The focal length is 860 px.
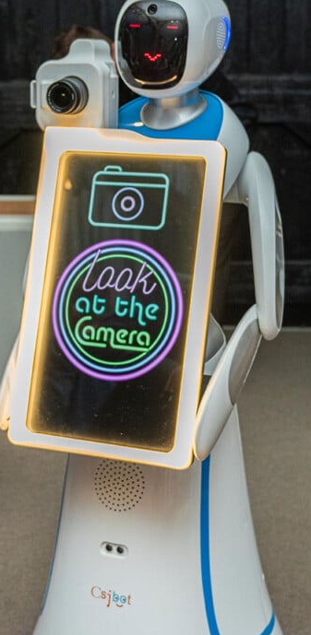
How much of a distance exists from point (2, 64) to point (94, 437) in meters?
3.35

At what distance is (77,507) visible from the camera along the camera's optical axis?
147cm

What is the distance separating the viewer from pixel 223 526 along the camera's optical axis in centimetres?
148

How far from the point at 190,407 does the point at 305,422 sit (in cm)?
188

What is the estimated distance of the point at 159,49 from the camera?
4.29 ft

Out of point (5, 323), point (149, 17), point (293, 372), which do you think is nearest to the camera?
point (149, 17)

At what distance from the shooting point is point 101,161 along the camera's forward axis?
4.37ft

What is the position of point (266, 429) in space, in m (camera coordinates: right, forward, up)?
(0.39, 3.01, -0.39)

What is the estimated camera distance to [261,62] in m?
4.20

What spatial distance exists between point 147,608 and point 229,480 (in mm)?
255

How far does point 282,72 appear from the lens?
4.21m

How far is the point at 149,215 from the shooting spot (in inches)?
51.5

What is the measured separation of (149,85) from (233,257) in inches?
120

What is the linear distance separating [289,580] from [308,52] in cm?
287

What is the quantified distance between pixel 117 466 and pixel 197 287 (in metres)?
0.35

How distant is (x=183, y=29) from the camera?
4.27 feet

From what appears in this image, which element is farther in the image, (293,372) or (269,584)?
(293,372)

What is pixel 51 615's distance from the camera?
59.8 inches

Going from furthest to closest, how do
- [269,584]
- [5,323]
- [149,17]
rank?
1. [5,323]
2. [269,584]
3. [149,17]

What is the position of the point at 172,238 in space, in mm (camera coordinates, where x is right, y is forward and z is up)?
(25, 1301, 120)

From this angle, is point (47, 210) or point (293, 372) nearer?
point (47, 210)

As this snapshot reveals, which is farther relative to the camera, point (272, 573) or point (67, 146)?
point (272, 573)

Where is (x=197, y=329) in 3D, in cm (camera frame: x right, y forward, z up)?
(6, 128, -2)
